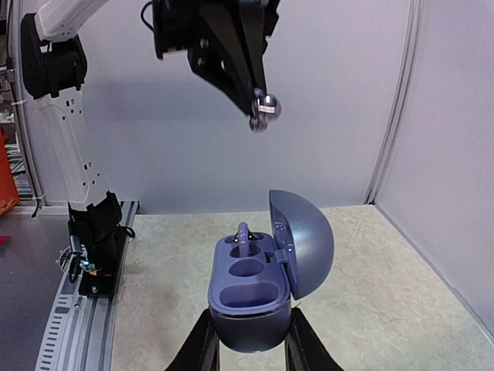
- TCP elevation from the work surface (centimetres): 30.0
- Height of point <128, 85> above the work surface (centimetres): 30.7
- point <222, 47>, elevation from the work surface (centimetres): 39.2
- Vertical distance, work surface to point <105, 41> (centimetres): 41.2
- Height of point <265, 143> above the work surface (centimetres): 16.7
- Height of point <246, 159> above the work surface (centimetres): 12.3
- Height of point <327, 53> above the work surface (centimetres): 41.7
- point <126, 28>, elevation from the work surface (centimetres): 44.0
